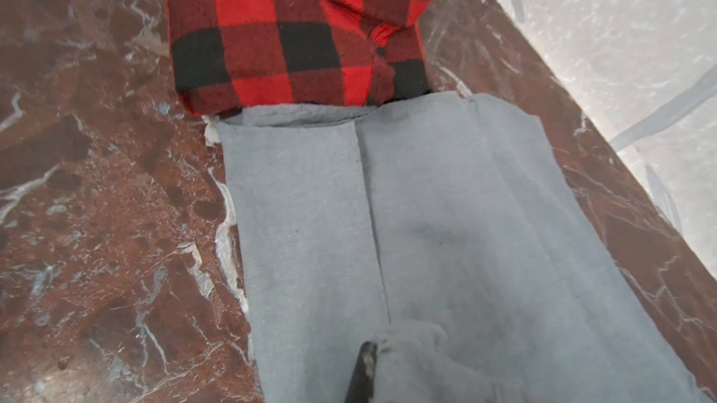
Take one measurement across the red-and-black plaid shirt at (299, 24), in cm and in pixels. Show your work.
True span ≈ 18.9 cm
Endpoints: (169, 24), (415, 24)
Span in pixels = 415 - 169 = 246 px
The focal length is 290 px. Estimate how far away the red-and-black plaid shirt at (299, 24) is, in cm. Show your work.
Depth = focal length · true span / span in pixels = 290 · 18.9 / 246 = 22.3 cm
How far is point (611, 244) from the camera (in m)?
0.31
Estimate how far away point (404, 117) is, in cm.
27.2
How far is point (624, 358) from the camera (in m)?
0.24
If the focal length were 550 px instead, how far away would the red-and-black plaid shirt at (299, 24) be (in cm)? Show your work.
Depth = focal length · true span / span in pixels = 550 · 18.9 / 246 = 42.3 cm
